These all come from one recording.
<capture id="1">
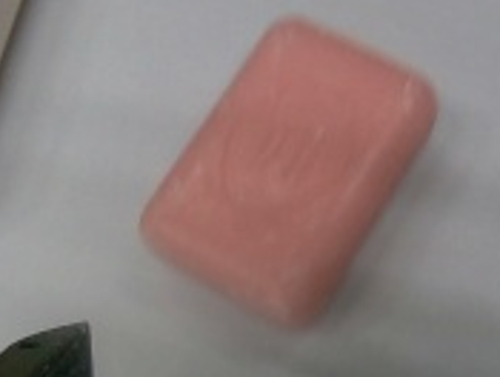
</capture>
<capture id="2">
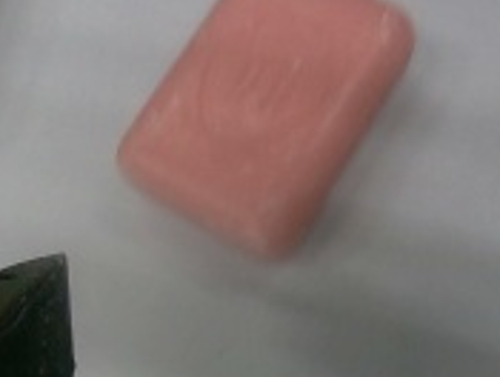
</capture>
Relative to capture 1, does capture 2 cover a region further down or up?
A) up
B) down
B
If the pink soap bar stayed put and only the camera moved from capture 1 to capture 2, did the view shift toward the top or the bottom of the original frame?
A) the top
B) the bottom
B
